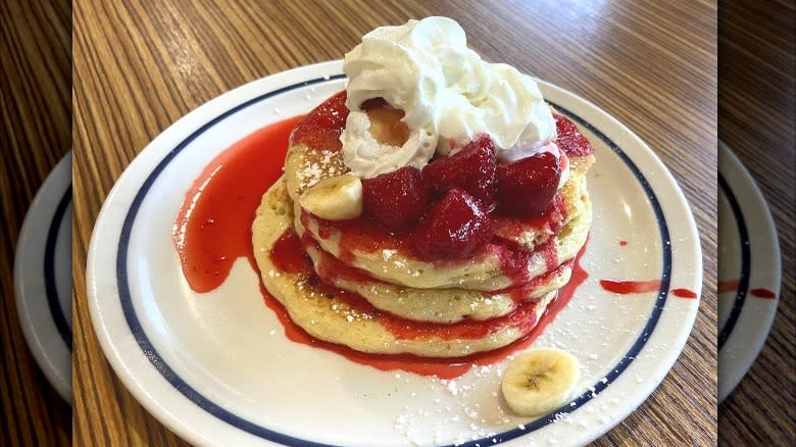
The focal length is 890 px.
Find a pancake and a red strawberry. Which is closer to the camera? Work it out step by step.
Pancake: pixel (368, 323), depth: about 38.4 cm
Red strawberry: pixel (452, 229), depth: about 34.8 cm
Compare the depths: 34.8 < 38.4
Closer to the camera: red strawberry
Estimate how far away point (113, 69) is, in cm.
51.7
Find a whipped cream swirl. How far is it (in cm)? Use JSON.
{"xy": [438, 97], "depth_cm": 37.8}
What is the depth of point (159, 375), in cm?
35.0
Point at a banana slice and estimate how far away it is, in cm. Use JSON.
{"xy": [540, 381], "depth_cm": 35.3}
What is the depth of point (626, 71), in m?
0.55
